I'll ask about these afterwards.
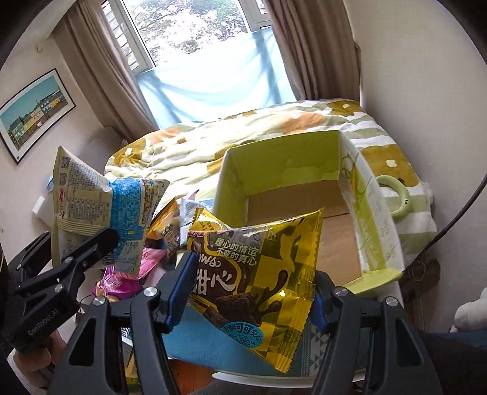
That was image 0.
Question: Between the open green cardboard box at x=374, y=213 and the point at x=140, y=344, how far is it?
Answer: 29.4 centimeters.

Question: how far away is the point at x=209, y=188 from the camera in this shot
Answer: 78.3 centimeters.

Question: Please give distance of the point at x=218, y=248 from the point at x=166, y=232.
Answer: 29.1 centimeters.

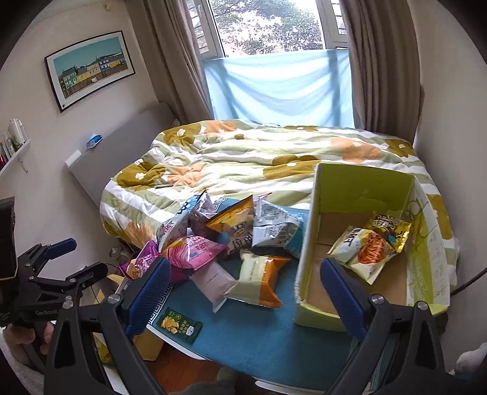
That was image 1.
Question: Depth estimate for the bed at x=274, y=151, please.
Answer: 98.7 centimeters.

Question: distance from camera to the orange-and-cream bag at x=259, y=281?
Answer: 29.2 centimeters.

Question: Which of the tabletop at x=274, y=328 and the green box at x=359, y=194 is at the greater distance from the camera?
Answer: The green box.

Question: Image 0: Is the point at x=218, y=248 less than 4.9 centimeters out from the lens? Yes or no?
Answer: No.

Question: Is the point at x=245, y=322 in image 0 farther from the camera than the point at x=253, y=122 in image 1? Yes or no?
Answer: No.

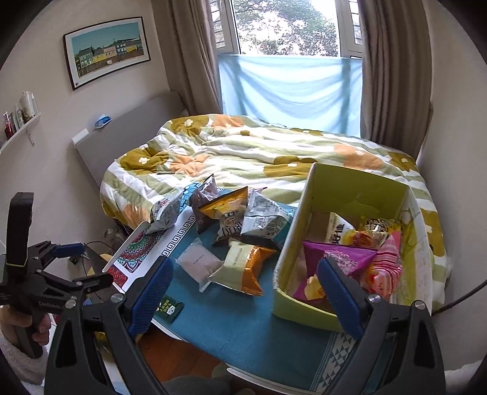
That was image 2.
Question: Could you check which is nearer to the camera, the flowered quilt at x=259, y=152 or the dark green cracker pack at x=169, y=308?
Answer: The dark green cracker pack.

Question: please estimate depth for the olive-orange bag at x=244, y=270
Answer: 30.3 centimeters.

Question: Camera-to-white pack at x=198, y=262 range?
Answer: 35.2 centimeters.

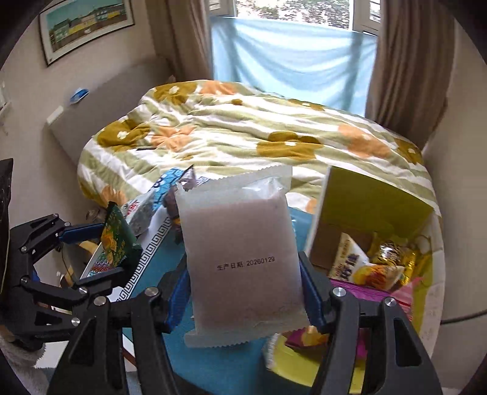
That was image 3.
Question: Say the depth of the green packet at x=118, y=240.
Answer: 12.1 centimeters.

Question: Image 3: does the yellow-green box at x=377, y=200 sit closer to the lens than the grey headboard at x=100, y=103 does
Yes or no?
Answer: Yes.

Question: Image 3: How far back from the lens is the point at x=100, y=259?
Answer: 32.0 centimeters.

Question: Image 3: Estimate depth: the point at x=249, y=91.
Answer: 108.9 centimeters.

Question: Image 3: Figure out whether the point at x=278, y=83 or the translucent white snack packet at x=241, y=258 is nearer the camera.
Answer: The translucent white snack packet at x=241, y=258.

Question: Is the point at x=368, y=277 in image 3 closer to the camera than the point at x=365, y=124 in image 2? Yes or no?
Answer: Yes.

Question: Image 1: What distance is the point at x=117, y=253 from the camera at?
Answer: 107.0 centimeters.

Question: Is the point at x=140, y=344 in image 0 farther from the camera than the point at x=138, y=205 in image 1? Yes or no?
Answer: No.

